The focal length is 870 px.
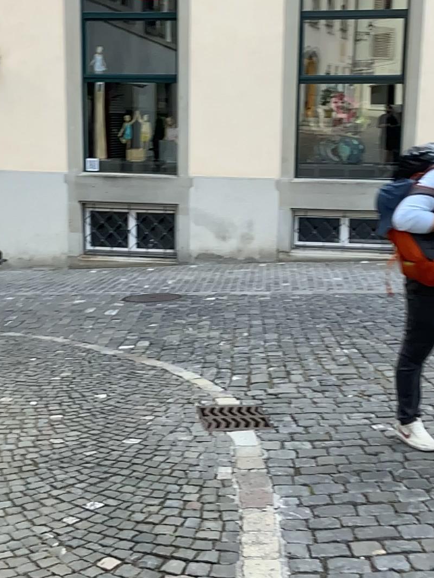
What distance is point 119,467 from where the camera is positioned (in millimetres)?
4150

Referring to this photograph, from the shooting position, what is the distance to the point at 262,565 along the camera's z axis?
3140 mm

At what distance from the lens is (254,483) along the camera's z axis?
395 cm

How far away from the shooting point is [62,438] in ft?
14.9
